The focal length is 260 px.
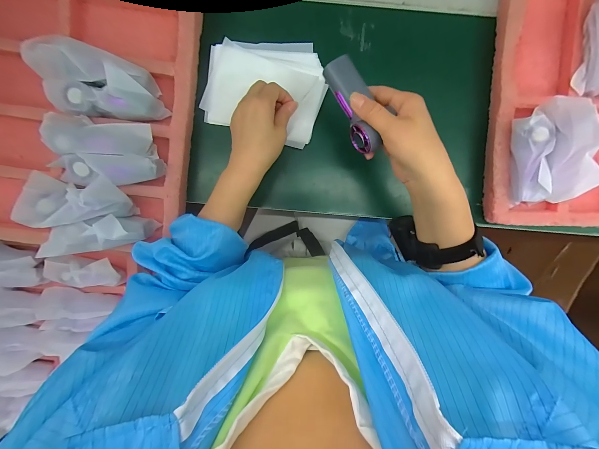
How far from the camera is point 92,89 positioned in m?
0.318

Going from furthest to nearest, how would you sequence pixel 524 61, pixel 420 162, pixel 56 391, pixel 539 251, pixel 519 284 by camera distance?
pixel 539 251, pixel 524 61, pixel 519 284, pixel 420 162, pixel 56 391

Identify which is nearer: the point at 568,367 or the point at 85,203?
the point at 568,367

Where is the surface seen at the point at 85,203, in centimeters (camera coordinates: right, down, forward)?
(-25.9, -2.6, 30.9)

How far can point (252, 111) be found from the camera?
301 mm

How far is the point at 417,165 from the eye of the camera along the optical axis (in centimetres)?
25.3

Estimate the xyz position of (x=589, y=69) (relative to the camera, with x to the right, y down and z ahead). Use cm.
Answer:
(37.0, -19.8, 32.6)

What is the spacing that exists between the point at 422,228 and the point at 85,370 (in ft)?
1.123

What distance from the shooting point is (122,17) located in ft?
1.143

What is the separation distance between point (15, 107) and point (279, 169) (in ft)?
1.216

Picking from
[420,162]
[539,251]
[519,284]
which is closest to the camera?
[420,162]

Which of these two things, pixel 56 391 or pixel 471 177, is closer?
pixel 56 391

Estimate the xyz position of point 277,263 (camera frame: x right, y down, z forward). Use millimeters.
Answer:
(-26, 45, 292)

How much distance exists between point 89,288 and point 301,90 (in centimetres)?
55.9

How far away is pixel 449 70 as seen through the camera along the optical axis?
0.371 m

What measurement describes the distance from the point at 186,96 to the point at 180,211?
157 millimetres

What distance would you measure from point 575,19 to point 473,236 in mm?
331

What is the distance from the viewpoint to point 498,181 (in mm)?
354

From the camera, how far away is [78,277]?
1.628ft

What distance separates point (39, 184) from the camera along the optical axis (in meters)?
0.314

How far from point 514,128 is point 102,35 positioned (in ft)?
1.839

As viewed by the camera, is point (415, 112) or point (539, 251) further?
point (539, 251)

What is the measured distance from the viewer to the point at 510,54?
1.107 ft
